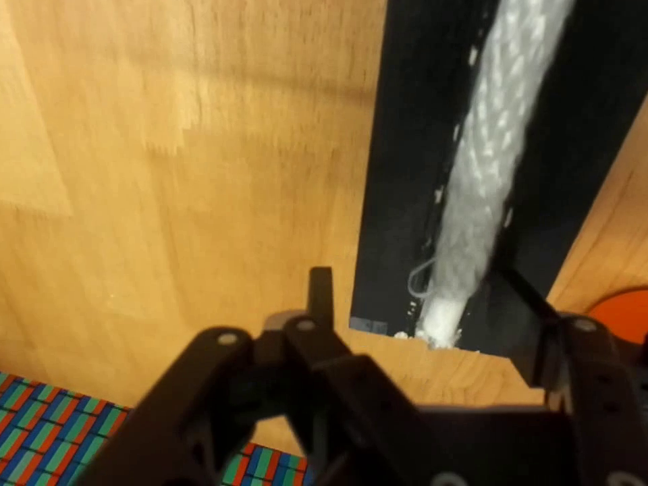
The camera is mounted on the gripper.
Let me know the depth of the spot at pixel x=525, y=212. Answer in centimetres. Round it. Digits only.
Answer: 15
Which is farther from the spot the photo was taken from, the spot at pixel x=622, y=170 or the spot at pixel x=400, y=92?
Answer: spot at pixel x=622, y=170
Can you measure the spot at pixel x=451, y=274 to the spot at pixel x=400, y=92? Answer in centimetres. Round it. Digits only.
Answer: 6
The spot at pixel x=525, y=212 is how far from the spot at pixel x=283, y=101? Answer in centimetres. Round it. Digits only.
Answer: 11
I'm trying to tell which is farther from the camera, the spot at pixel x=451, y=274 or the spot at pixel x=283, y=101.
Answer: spot at pixel x=283, y=101
